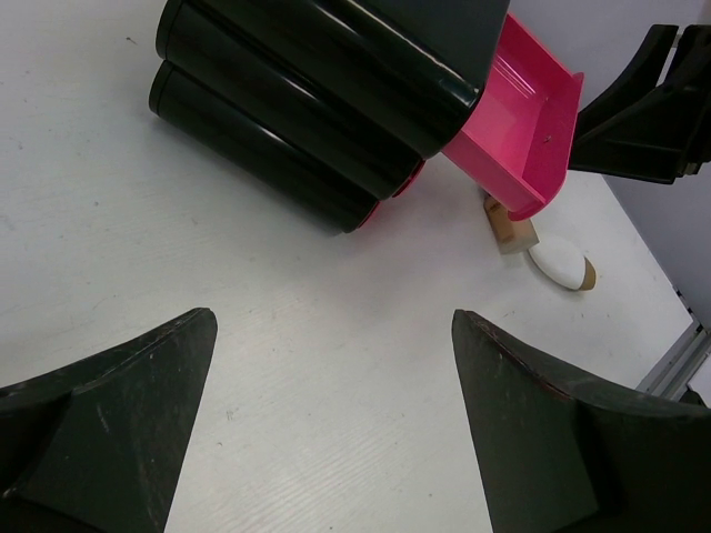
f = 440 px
The segment joining the tube at pixel x=561, y=265 and the bottle at pixel x=509, y=231 has a length of 3.2 inches.
Measured from the camera, the farther of the bottle at pixel x=509, y=231 and the spot at x=399, y=187 is the bottle at pixel x=509, y=231.
The distance separating the spot at x=614, y=161 and the spot at x=399, y=187 is roughly 6.5 inches.
